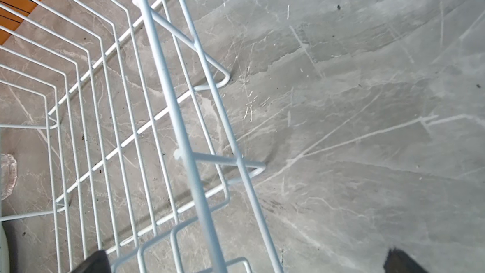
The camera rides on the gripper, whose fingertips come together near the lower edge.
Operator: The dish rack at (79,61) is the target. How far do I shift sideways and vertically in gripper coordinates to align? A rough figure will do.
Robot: 23 cm to the left, 4 cm down.
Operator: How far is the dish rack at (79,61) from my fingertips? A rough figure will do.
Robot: 40 cm.
